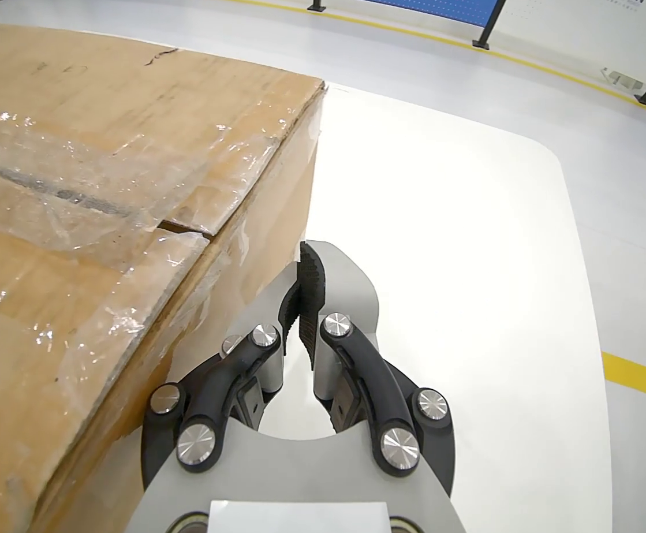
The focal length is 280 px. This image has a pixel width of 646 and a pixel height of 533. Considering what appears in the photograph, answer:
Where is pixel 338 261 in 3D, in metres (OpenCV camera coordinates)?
(0.003, -0.001, 0.104)

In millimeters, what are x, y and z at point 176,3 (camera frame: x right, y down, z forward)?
(-1288, -2310, 2161)

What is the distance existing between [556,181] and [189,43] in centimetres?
239.1

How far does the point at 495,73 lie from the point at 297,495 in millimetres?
2651

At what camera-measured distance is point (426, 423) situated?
0.226 ft

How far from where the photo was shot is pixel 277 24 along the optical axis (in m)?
2.035

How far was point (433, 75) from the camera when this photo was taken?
1799 millimetres

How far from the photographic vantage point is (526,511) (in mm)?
190

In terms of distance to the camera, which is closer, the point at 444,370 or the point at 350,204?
the point at 444,370

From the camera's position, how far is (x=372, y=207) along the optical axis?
12.91 inches

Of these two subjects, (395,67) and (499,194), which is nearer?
(499,194)

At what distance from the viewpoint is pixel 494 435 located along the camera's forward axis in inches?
8.47

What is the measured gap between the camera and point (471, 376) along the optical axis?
23.7cm

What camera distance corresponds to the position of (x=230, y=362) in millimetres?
77

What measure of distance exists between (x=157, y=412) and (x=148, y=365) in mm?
13

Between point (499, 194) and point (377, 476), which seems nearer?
point (377, 476)

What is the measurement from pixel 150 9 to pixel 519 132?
2.993 metres
